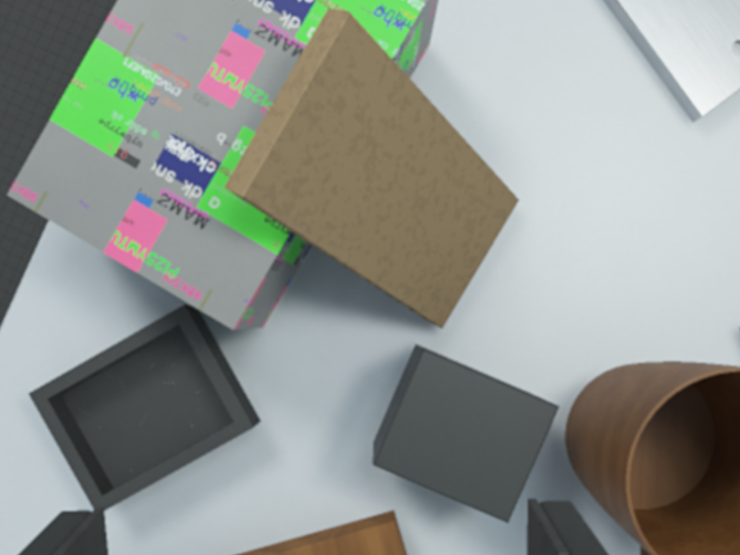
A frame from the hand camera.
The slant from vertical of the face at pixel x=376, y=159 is 42°.
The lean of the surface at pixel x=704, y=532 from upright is 3°.
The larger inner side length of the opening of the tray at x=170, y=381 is 6.2 centimeters.
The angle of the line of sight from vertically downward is 3°.
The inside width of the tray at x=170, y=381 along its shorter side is 4.6 centimeters.
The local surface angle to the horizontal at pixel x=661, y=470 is 0°.
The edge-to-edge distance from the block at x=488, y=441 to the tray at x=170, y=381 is 4.9 centimeters.
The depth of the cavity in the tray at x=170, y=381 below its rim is 1.3 centimeters.
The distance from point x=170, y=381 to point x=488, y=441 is 13.6 centimeters.
